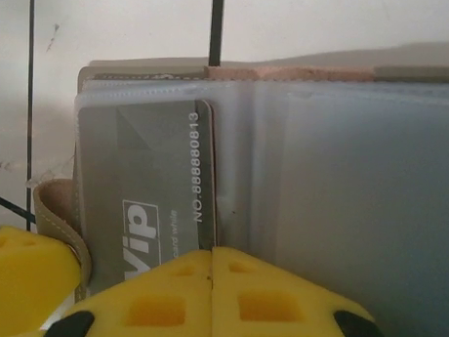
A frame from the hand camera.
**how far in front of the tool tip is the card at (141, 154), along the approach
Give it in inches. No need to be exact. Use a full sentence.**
In the gripper's forward direction, the gap from the tips to the card at (141, 154) measures 1 inch.

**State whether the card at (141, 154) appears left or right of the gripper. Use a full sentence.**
Relative to my fingers, the card at (141, 154) is on my left.

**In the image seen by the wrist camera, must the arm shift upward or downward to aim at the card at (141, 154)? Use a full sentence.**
The gripper, to aim squarely at the card at (141, 154), must move in the image up.

